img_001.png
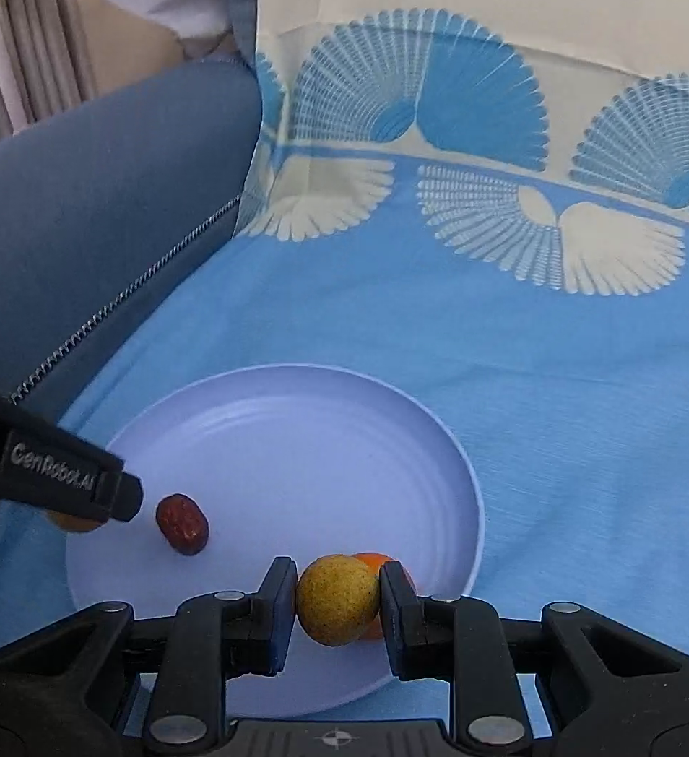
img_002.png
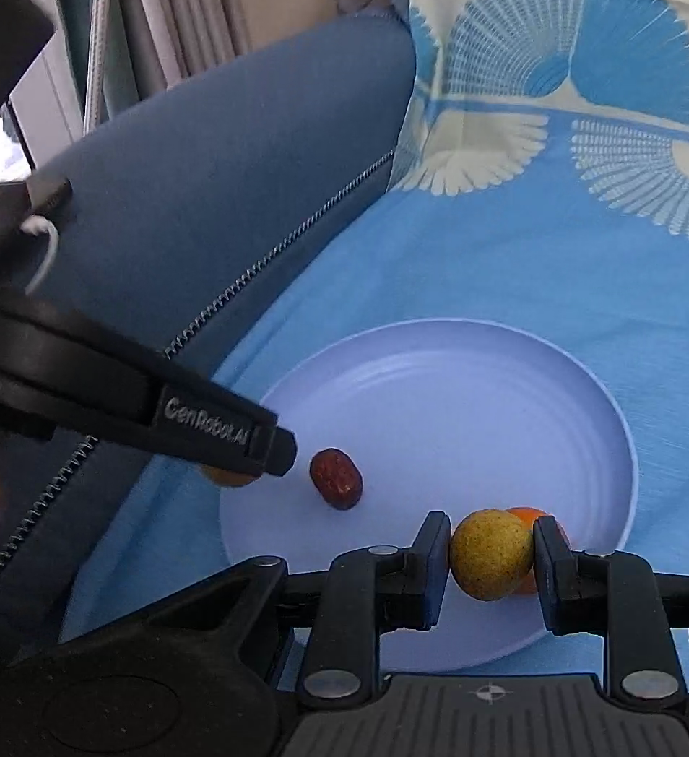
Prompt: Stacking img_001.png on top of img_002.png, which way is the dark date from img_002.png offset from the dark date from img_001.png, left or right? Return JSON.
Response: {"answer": "right"}

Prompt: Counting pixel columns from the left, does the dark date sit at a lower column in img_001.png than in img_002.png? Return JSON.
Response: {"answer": "yes"}

